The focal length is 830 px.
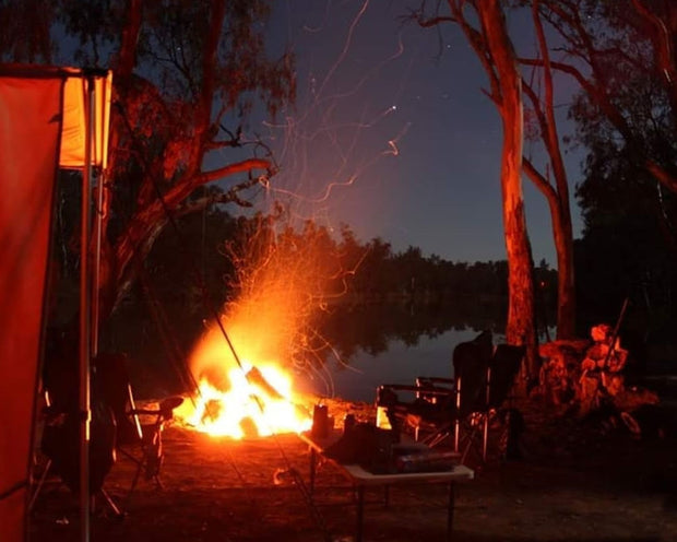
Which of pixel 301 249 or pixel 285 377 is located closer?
pixel 285 377

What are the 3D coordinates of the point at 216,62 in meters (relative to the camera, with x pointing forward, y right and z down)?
(9.63, -1.41, -2.42)

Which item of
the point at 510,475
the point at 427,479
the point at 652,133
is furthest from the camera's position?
the point at 652,133

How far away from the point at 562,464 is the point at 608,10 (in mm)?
8393

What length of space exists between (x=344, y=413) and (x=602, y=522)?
3.96 meters

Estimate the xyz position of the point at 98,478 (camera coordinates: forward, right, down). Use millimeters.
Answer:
(3988, -1153, 996)

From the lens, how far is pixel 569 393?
831cm

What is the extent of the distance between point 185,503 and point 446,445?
271cm

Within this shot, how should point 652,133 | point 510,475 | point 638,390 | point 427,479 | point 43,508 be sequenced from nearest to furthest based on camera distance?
point 427,479
point 43,508
point 510,475
point 638,390
point 652,133

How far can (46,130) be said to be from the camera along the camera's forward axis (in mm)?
2844

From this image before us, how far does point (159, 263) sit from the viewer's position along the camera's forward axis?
86.6ft

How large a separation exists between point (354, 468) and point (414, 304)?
146ft

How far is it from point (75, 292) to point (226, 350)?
16.7 meters

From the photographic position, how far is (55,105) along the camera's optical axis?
9.41 feet

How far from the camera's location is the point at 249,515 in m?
4.41

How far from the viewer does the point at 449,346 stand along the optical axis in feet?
78.9

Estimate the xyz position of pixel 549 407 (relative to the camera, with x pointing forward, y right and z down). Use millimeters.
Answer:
(8398, 2141, 1377)

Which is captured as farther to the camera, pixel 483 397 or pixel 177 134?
pixel 177 134

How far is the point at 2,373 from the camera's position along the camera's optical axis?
2.74 m

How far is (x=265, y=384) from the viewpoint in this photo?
7.30 meters

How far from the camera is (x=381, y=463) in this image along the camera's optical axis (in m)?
3.59

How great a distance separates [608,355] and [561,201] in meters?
3.39

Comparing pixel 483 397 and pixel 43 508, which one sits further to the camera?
pixel 483 397
